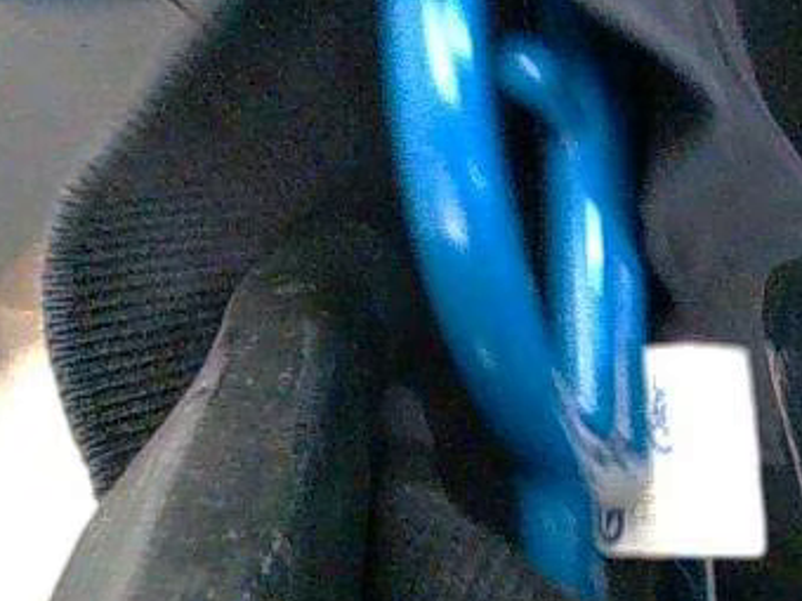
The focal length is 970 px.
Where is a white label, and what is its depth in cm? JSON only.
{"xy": [701, 507], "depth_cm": 11.0}
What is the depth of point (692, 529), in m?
0.11
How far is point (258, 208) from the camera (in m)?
0.09
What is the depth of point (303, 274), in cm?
8.1
